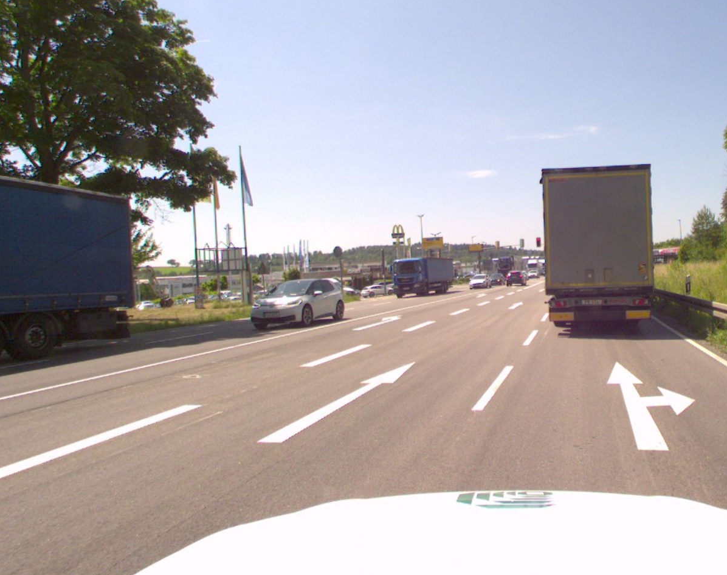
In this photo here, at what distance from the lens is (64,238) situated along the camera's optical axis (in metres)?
16.4

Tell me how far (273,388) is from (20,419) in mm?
2830

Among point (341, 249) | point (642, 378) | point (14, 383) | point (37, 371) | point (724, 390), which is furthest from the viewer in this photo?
point (341, 249)

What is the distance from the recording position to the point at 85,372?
1223 cm

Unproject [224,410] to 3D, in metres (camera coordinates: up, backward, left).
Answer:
(-1.44, -7.64, 1.53)

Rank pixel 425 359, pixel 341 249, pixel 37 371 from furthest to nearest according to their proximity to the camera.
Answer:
pixel 341 249
pixel 37 371
pixel 425 359

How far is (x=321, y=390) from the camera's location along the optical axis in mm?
8453

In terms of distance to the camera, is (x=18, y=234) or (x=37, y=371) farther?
(x=18, y=234)

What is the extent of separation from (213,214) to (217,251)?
2.74 metres

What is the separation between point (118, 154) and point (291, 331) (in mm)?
12685

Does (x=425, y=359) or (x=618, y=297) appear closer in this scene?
(x=425, y=359)

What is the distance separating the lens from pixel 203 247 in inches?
1802

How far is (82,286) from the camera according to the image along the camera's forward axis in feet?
55.3

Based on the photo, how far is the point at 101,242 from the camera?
57.5ft

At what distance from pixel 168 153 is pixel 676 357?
22663 millimetres

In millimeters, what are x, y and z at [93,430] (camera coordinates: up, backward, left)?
(-1478, -7122, 2704)

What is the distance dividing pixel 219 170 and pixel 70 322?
12.6 m

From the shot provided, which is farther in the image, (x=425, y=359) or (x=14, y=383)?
(x=14, y=383)

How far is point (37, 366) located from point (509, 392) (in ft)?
35.4

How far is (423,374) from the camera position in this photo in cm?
912

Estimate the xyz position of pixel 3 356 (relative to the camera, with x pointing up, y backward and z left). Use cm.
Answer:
(-144, -1490, 741)

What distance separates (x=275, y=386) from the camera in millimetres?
8972

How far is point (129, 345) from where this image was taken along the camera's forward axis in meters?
18.3
